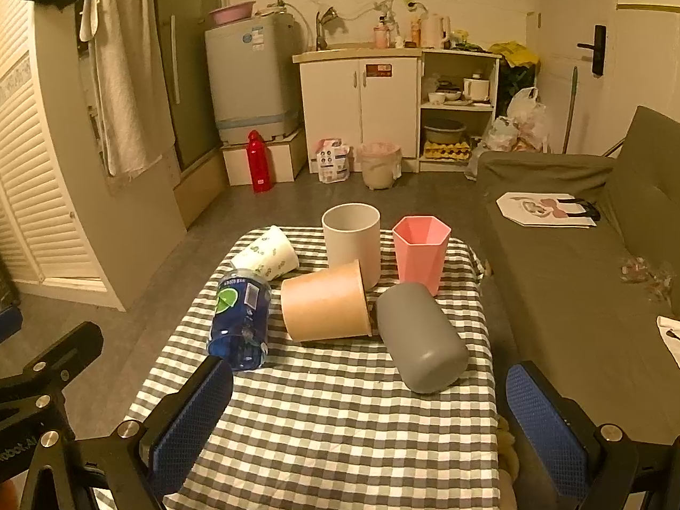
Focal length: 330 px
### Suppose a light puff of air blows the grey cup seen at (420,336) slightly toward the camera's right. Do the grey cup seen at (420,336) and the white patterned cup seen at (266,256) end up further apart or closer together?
Further apart.

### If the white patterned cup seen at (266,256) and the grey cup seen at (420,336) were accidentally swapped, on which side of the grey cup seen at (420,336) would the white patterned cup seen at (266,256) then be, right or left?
Right.

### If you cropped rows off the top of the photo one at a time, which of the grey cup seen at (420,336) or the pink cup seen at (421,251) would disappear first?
The pink cup.

